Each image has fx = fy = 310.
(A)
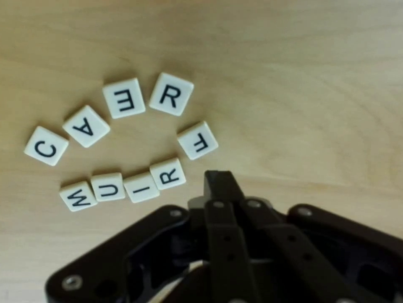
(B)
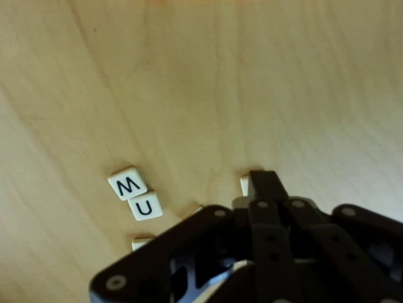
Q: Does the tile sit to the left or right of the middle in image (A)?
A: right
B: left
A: B: left
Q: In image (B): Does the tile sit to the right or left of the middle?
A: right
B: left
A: B: left
